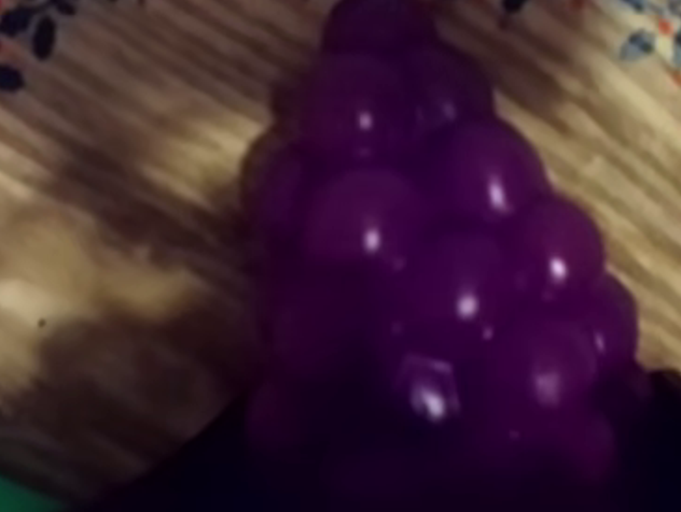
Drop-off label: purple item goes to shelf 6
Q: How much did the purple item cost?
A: I can't tell its price from the photo.
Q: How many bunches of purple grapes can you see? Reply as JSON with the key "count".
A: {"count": 1}
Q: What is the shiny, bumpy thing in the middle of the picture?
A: It looks like a bunch of purple toy grapes.
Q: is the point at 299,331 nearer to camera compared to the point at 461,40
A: yes
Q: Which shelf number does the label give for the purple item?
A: Shelf 6
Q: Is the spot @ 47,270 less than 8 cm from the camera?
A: no
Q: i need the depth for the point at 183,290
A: 14.6 cm
